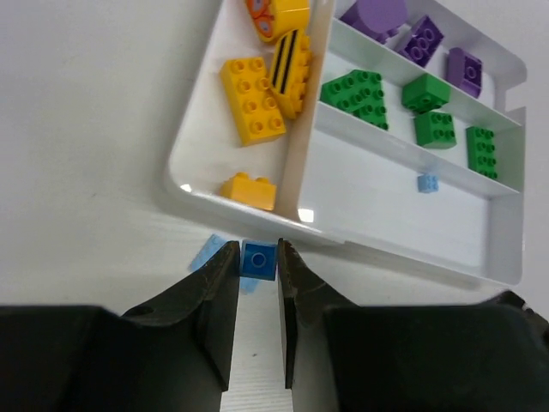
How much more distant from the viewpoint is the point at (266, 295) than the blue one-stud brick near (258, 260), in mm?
about 110 mm

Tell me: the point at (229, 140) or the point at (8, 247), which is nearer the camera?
the point at (8, 247)

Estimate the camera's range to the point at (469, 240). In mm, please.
about 361 mm

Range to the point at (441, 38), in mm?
about 348 mm

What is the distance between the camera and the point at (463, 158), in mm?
about 374 mm

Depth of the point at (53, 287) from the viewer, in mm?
about 208 mm

